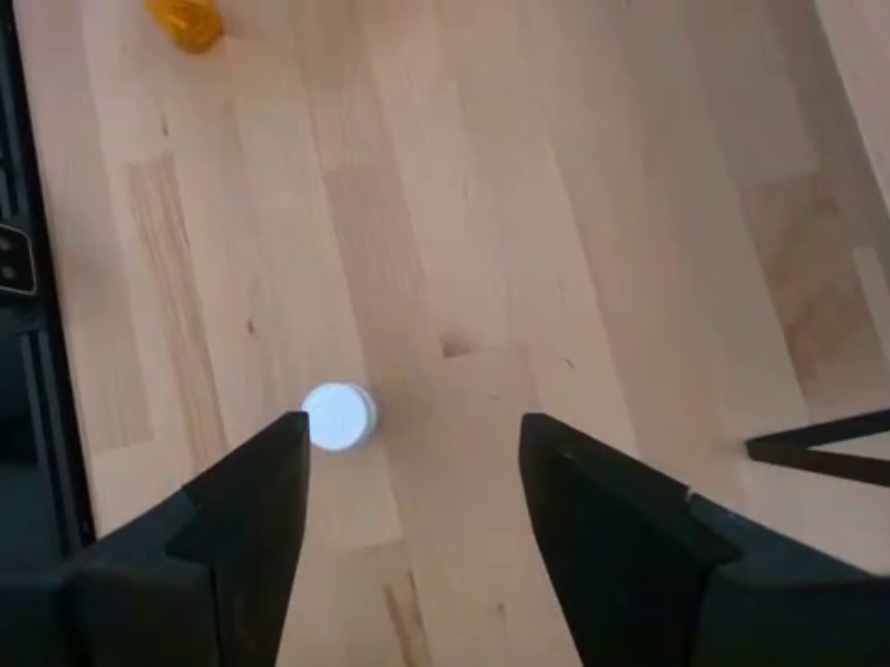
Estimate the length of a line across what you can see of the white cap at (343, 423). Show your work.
Real size ≈ 3.3 cm
Opposite edges: (332, 383), (350, 447)
Apparent size = √((350 − 332)² + (447 − 383)²) = 66 px
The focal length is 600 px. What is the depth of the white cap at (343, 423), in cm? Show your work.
Depth = focal length × real size / apparent size = 600 × 3.3 / 66 = 30.0 cm
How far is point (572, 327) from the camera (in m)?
0.349
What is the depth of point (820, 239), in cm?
33.7
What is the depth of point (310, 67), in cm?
38.7
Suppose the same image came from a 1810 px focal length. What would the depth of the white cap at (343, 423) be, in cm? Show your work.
Depth = focal length × real size / apparent size = 1810 × 3.3 / 66 = 90.5 cm
